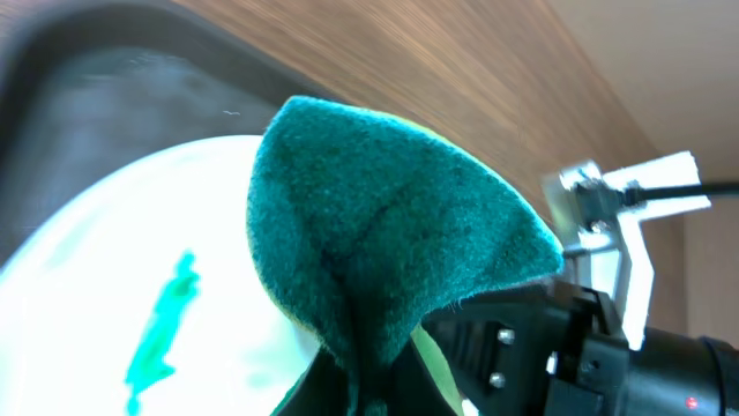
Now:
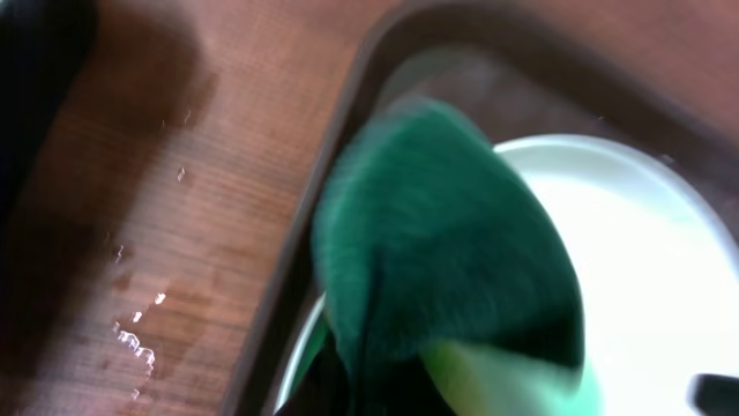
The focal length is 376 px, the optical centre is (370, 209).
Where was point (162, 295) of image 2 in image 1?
out of view
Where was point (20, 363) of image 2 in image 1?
out of view
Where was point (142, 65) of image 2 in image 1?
out of view
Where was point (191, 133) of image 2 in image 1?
out of view
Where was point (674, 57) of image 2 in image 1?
[358, 63]
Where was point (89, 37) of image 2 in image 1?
out of view
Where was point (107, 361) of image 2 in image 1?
out of view
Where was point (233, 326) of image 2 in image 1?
out of view
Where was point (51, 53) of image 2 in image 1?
out of view
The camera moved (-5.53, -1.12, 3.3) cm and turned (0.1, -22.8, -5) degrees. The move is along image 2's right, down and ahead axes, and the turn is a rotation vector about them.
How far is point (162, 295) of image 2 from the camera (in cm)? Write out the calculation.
In image 1: out of view, so can't triangulate
Estimated depth ≈ 10.5 cm
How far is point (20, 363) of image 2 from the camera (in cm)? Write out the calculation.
In image 1: out of view, so can't triangulate
Estimated depth ≈ 9.5 cm
